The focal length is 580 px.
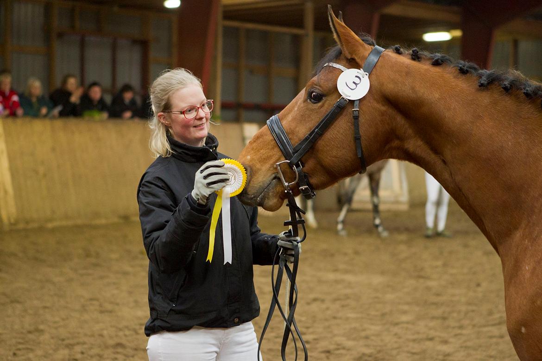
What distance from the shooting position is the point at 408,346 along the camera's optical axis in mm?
4684

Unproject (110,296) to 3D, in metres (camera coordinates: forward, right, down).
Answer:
(6.07, -1.68, 1.22)

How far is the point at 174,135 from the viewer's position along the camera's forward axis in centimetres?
259

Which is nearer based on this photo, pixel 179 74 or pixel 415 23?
pixel 179 74

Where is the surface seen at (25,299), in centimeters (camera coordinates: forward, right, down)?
(582, -247, 120)

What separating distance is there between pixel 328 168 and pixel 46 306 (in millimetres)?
4282

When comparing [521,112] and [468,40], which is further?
[468,40]

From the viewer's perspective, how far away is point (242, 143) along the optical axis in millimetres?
12500

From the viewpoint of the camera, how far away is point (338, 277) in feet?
23.6

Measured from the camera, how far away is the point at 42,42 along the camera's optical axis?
50.7ft

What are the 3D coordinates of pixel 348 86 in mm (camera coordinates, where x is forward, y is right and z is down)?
(2193, 294, -355)

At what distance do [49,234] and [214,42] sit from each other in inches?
271

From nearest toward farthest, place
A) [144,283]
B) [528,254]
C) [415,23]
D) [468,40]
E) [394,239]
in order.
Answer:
[528,254] < [144,283] < [394,239] < [468,40] < [415,23]

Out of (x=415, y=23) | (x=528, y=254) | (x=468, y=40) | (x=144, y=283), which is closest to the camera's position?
(x=528, y=254)

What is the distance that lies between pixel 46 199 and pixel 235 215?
7.82 meters

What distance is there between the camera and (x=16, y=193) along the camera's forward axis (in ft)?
30.1

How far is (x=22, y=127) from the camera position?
30.8 feet

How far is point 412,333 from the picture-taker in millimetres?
5043

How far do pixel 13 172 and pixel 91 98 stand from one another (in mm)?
2683

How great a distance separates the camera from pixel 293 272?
8.12 ft

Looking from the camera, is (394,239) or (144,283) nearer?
(144,283)

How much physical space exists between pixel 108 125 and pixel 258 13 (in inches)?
334

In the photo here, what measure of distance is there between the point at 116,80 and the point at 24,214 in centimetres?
855
